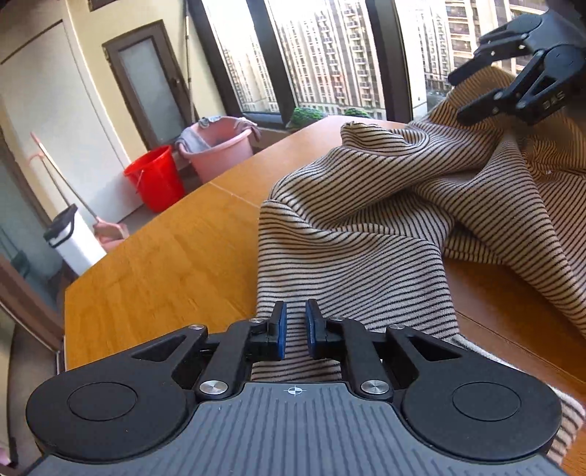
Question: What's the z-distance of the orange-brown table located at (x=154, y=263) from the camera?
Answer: around 25.5 centimeters

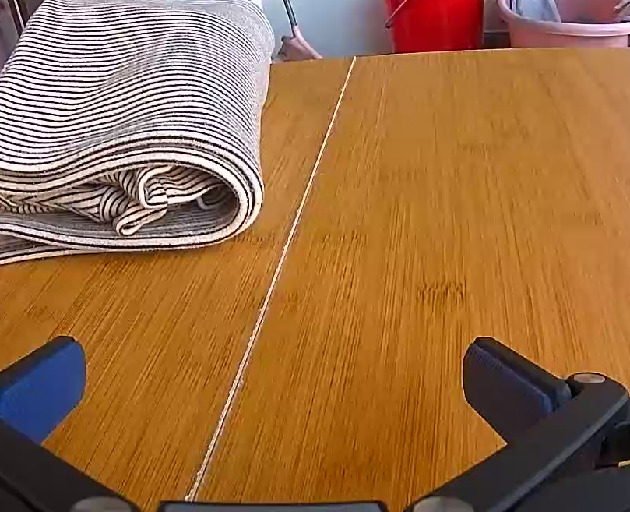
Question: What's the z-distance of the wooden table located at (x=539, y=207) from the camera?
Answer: around 24.6 centimeters

